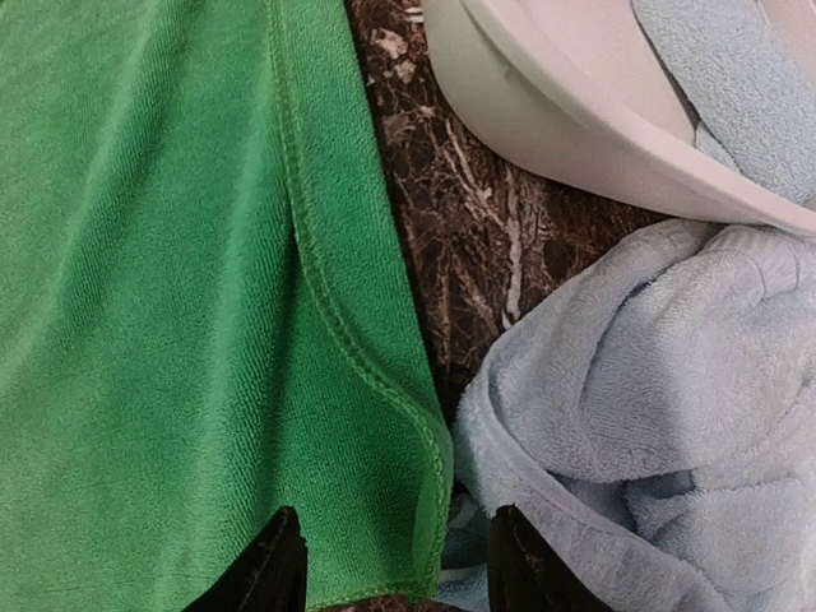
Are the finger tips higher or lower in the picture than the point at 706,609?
Higher

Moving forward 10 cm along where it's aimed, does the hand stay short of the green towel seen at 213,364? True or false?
False

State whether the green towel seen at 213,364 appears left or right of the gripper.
Left

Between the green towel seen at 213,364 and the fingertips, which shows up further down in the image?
The fingertips

